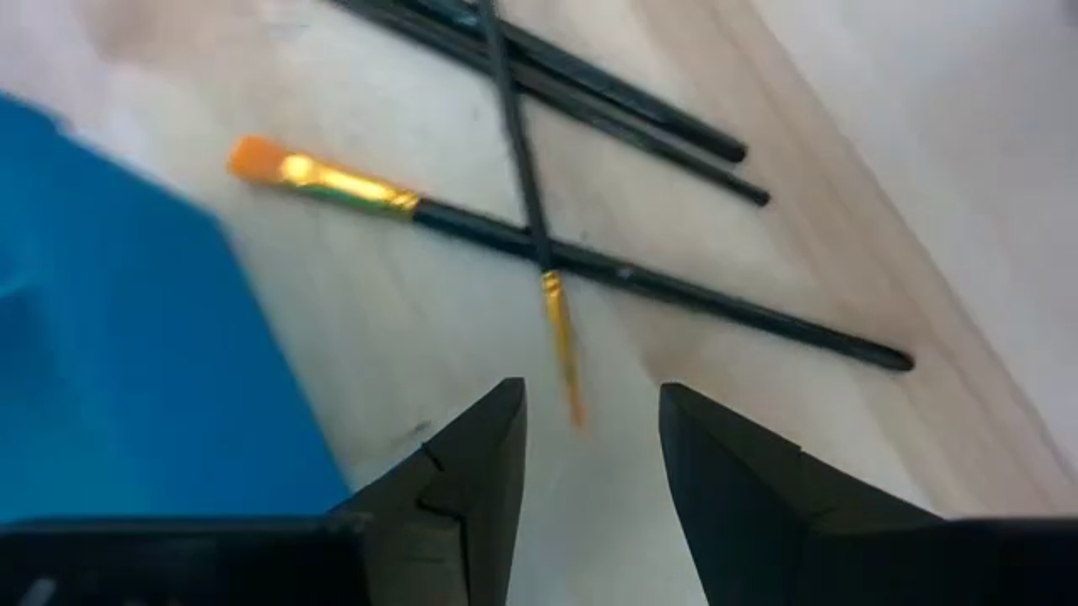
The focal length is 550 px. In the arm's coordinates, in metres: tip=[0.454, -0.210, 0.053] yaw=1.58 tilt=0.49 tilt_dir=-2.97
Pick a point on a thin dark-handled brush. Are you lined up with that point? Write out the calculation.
Thin dark-handled brush: at (263, 162)
Spot straight below the gripper: (594, 398)
Error right in the picture ~ -0.087 m
Error up in the picture ~ 0.063 m
Picture right, in the arm's axes = (cos(yaw), sin(yaw)) = (cos(1.58), sin(1.58)) = (-0.009, 1.000)
Picture up, in the arm's axes = (-sin(yaw), cos(yaw)) = (-1.000, -0.009)
Move = error right * picture right + error up * picture up = -0.087 * (-0.009, 1.000) + 0.063 * (-1.000, -0.009) = (-0.062, -0.088) m
New position = tip + move = (0.454, -0.210) + (-0.062, -0.088) = (0.392, -0.298) m
Distance to move = sqrt((-0.062)**2 + (-0.088)**2) = 0.108 m
Lined up (within 0.02 m)? 0.108 >= 0.02, so no
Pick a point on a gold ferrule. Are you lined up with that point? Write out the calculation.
Gold ferrule: at (305, 170)
Spot straight below the gripper: (594, 398)
Error right in the picture ~ -0.075 m
Error up in the picture ~ 0.060 m
Picture right, in the arm's axes = (cos(yaw), sin(yaw)) = (cos(1.58), sin(1.58)) = (-0.009, 1.000)
Picture up, in the arm's axes = (-sin(yaw), cos(yaw)) = (-1.000, -0.009)
Move = error right * picture right + error up * picture up = -0.075 * (-0.009, 1.000) + 0.060 * (-1.000, -0.009) = (-0.059, -0.076) m
New position = tip + move = (0.454, -0.210) + (-0.059, -0.076) = (0.395, -0.286) m
Distance to move = sqrt((-0.059)**2 + (-0.076)**2) = 0.096 m
Lined up (within 0.02 m)? 0.096 >= 0.02, so no
